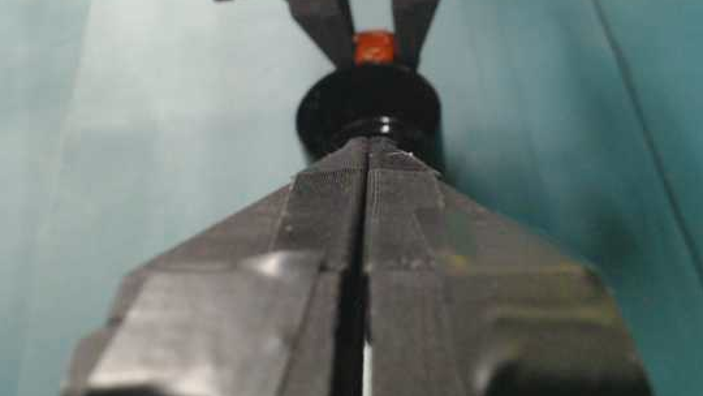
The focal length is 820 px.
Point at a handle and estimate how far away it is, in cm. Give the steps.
Pixel: (374, 48)
Endpoints: (354, 47), (396, 47)
Size in the image = 396 - 354 = 42 px
Real size ~ 2.2 cm
Depth = focal length * real size / size in the image = 820 * 2.2 / 42 = 43.0 cm
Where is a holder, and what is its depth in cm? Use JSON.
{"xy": [369, 110], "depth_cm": 43.4}
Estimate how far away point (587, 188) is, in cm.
44.0
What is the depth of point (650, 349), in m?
0.38
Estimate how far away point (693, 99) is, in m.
0.48
